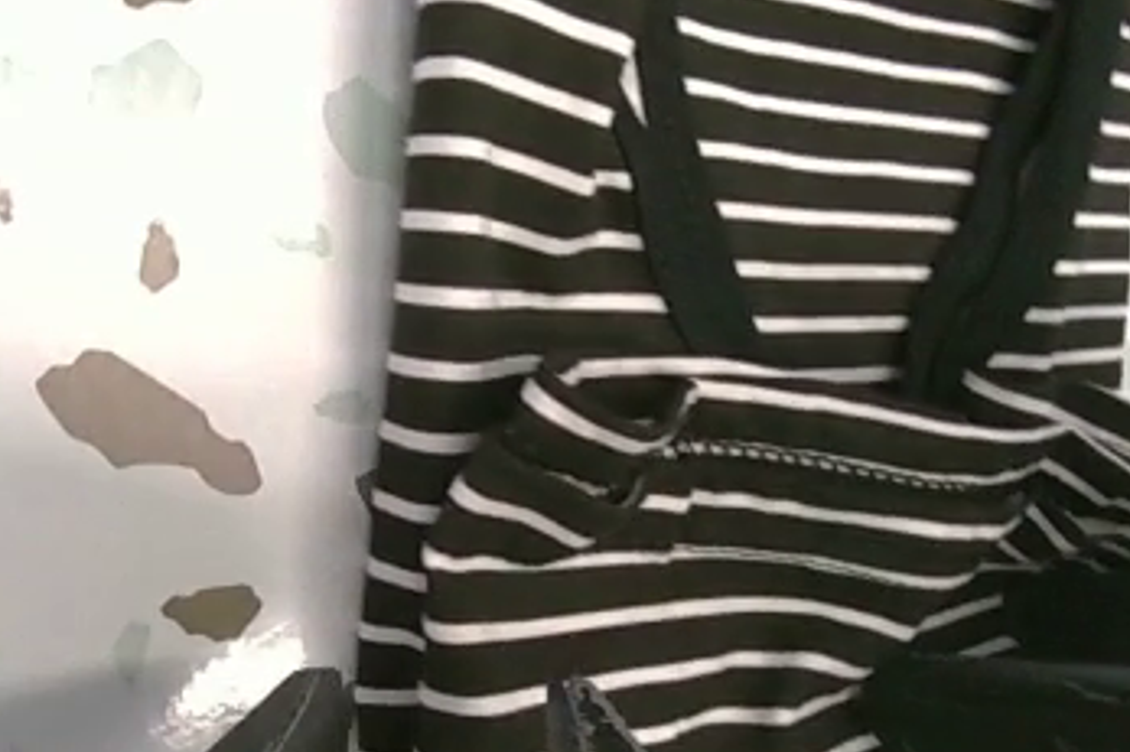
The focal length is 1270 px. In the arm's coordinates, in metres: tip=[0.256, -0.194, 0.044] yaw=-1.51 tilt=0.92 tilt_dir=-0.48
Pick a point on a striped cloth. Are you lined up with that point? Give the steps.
Striped cloth: pixel (639, 515)
Where the gripper would land, going straight down: (306, 647)
Gap right in the image ≈ 0.048 m
Gap up in the image ≈ 0.017 m
Image right, in the arm's axes = (cos(yaw), sin(yaw)) = (cos(-1.51), sin(-1.51)) = (0.061, -0.998)
Image up, in the arm's axes = (-sin(yaw), cos(yaw)) = (0.998, 0.061)
Move = gap right · image right + gap up · image up = 0.048 · (0.061, -0.998) + 0.017 · (0.998, 0.061) = (0.020, -0.047) m
Target = tip + move = (0.256, -0.194) + (0.020, -0.047) = (0.276, -0.241) m
Distance to move = √(0.020² + (-0.047)²) = 0.051 m
Lined up (within 0.02 m)? 0.051 ≥ 0.02, so no
